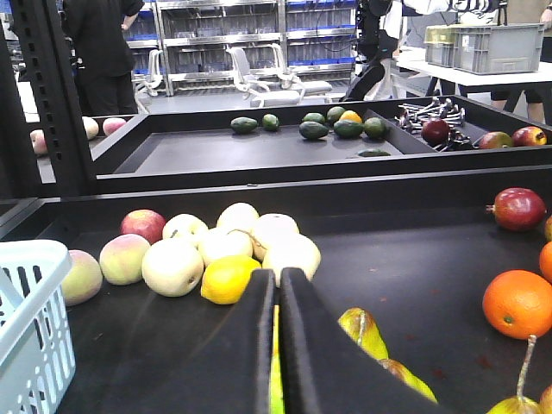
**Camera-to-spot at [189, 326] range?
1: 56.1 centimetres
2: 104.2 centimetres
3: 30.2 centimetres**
1

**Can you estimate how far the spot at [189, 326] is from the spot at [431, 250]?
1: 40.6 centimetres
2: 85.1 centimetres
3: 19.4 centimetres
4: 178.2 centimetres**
1

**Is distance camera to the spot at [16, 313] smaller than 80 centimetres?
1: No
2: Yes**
2

